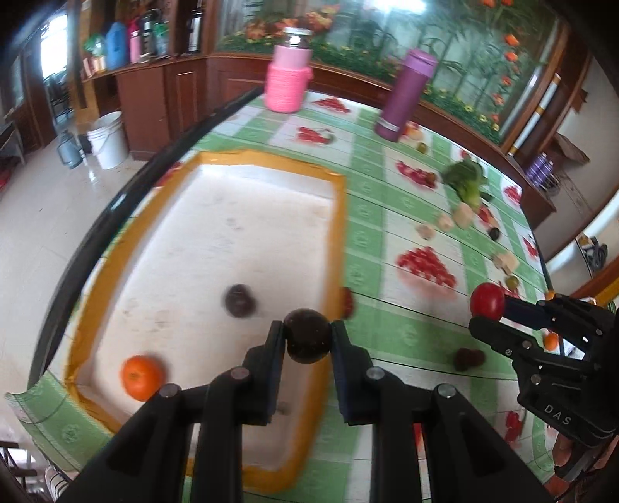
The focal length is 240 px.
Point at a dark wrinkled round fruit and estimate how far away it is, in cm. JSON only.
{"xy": [306, 327], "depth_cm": 11.0}
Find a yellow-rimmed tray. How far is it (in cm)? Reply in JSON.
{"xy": [261, 221], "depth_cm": 24.7}
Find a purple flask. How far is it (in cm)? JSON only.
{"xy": [398, 100], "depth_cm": 35.8}
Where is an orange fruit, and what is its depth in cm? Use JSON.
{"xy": [142, 372], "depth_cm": 12.5}
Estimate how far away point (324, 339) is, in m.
0.110
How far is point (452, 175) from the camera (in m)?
0.365
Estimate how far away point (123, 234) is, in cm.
16.2
